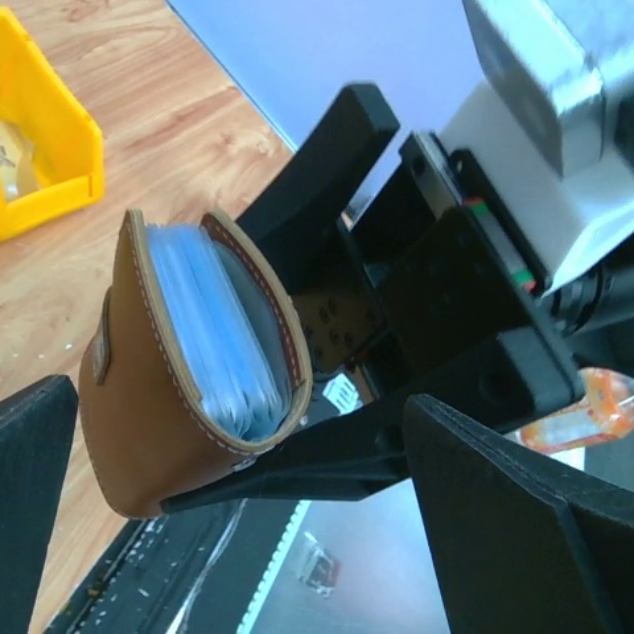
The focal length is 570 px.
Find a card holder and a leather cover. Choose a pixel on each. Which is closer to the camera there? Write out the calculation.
Card holder: pixel (193, 370), depth ≈ 13.2 cm
Leather cover: pixel (163, 452), depth ≈ 15.5 cm
Comparison: 13.2 < 15.5
Answer: card holder
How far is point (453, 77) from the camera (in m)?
0.751
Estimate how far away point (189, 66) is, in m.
0.758
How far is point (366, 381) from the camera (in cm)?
22.1
